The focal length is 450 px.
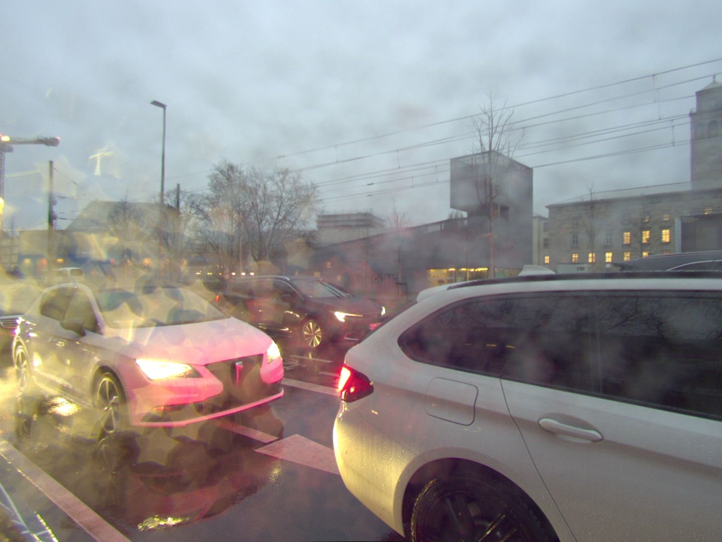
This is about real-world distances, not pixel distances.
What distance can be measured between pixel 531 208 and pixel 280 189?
147 ft

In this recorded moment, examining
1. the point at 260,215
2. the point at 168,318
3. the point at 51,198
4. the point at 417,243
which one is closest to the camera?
the point at 168,318

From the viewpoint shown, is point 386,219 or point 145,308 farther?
point 386,219

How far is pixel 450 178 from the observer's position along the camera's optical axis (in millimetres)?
45327

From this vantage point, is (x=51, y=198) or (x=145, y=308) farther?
(x=51, y=198)

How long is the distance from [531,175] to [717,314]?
5150cm

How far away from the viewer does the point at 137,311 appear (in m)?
6.80

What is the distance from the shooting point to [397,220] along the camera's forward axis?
85.4ft

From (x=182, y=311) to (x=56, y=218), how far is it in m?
34.0

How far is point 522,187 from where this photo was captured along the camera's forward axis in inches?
1856

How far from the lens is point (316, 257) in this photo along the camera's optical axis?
193 feet

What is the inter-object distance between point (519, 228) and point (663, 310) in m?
47.4

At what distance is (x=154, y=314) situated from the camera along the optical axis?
594cm

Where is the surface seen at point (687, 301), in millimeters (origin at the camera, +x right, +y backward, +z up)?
(1206, -1659, -109)

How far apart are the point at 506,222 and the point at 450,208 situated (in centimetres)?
560

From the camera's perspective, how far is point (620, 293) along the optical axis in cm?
178

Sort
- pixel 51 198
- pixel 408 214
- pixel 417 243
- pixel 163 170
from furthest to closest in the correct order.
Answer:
pixel 417 243, pixel 51 198, pixel 408 214, pixel 163 170

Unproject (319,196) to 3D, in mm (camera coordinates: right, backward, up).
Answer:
(-7200, -78661, 12586)

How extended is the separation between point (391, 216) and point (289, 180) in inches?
2247

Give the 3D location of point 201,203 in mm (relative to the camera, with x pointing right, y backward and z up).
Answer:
(-23497, -66213, 9641)

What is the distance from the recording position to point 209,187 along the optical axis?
212ft

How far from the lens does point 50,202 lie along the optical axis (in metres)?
33.7

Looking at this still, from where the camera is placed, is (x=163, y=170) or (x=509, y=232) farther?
(x=509, y=232)
